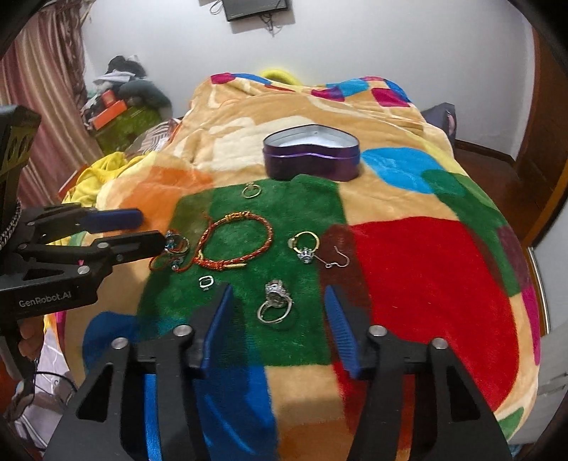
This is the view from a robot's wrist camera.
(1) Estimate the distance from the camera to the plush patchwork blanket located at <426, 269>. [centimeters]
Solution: 11.8 centimeters
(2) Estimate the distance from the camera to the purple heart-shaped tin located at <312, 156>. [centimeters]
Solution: 19.5 centimeters
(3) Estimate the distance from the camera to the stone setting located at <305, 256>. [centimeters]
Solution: 14.5 centimeters
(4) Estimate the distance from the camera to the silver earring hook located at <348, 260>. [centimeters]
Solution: 13.7 centimeters
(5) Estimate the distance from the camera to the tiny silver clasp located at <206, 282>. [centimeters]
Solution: 13.6 centimeters
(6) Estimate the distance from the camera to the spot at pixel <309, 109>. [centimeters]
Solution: 32.6 centimeters
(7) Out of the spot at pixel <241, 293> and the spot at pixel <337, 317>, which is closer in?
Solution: the spot at pixel <337, 317>
